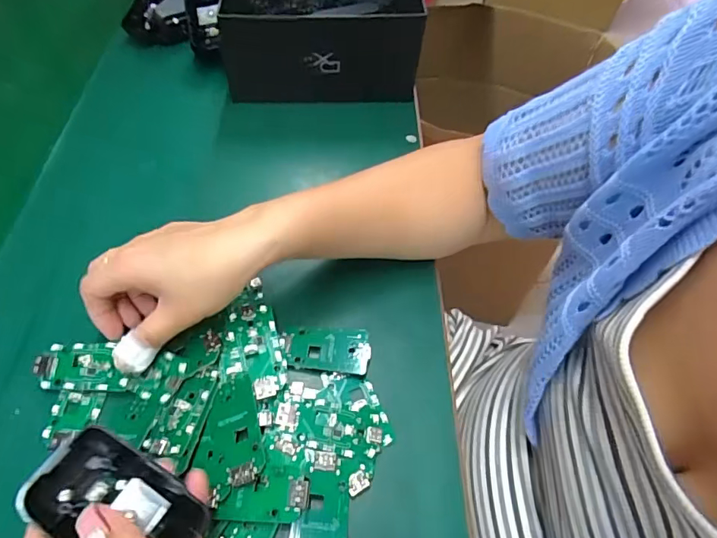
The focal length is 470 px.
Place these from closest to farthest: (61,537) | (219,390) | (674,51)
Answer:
(61,537) < (674,51) < (219,390)

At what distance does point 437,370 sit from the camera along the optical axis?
13.40 inches

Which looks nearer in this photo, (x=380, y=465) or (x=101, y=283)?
(x=101, y=283)

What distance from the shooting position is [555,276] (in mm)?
314

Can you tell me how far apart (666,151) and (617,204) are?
0.036m

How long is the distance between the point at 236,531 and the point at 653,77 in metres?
0.312

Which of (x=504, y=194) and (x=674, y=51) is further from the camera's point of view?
(x=504, y=194)

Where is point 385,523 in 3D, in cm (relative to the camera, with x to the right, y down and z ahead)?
(1.5, 15.5, 29.0)

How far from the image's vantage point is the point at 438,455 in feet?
1.046

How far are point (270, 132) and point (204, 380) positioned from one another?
0.898 ft

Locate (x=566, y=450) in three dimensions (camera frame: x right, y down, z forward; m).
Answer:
(0.111, 0.098, 0.266)

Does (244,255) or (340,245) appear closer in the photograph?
(244,255)

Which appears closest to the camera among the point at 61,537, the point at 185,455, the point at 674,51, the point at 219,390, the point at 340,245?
the point at 61,537

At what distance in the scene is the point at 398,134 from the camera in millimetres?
482

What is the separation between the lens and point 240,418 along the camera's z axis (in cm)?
27.9

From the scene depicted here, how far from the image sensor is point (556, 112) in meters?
0.286

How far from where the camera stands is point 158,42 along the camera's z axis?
1.738ft

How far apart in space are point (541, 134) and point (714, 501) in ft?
0.653

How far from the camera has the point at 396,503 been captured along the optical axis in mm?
298

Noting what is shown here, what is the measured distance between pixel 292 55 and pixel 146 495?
1.597 ft

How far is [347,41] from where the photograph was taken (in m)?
0.529

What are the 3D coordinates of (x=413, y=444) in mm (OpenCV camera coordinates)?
(35, 116, 317)

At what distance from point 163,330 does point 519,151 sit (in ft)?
0.812
